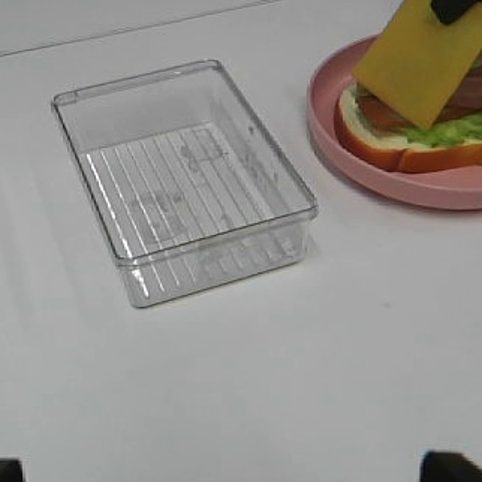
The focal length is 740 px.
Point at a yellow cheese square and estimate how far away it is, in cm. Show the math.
Position in the image: (419, 60)
Edge pixels: (390, 23), (464, 73)
Size in pixels = √((464 - 390)² + (73 - 23)²) = 89 px
True size ≈ 6.5 cm
Depth = focal length · true size / size in pixels = 740 · 6.5 / 89 = 54.0 cm
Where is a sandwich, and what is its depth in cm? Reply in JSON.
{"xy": [479, 129], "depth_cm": 54.6}
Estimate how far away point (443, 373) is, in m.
0.436
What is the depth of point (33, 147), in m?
0.589
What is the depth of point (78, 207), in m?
0.541
